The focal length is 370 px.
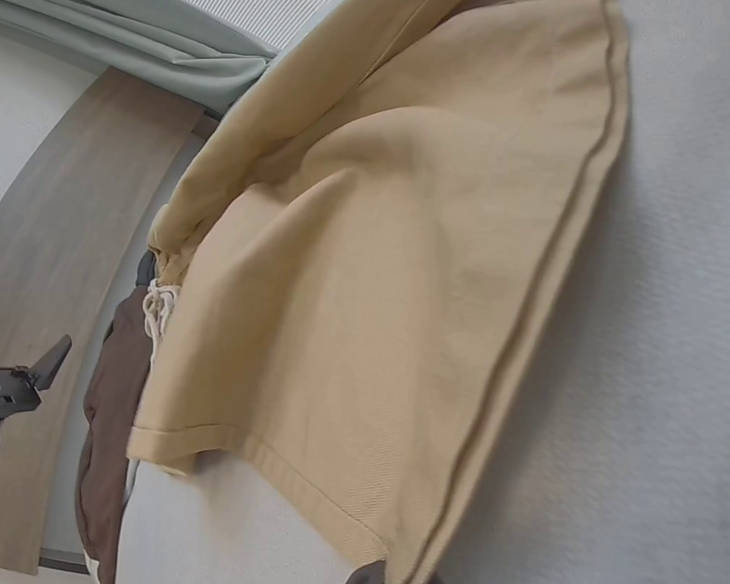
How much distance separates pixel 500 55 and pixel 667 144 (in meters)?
0.080

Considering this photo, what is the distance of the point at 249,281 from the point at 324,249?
0.113ft

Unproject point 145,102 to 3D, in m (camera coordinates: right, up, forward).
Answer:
(-0.746, 0.675, 1.151)

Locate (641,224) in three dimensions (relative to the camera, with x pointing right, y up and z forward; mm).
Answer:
(57, 17, 67)

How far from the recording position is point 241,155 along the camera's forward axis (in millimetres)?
247

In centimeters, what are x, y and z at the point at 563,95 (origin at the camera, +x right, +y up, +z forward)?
(5.4, 5.8, 9.4)

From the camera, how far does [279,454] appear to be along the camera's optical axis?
0.128 meters

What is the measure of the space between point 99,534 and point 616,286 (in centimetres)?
57.0

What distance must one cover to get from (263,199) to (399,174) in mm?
113

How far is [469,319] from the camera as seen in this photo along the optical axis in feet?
0.259

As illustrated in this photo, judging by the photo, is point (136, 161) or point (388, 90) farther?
point (136, 161)

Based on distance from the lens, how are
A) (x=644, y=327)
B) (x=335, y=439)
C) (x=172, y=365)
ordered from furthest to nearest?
(x=172, y=365), (x=335, y=439), (x=644, y=327)

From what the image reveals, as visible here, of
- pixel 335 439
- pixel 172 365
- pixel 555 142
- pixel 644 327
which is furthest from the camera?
pixel 172 365

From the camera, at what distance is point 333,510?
0.322ft

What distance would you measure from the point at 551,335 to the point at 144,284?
58.5 centimetres

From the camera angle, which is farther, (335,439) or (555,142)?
(335,439)

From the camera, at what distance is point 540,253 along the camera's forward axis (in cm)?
7.2

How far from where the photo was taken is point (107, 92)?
107.0cm

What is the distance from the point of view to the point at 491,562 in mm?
58

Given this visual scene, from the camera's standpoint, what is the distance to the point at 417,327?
0.339 feet

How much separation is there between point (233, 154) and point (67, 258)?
3.006 feet

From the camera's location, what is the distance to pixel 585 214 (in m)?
0.072

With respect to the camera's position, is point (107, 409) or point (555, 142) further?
point (107, 409)
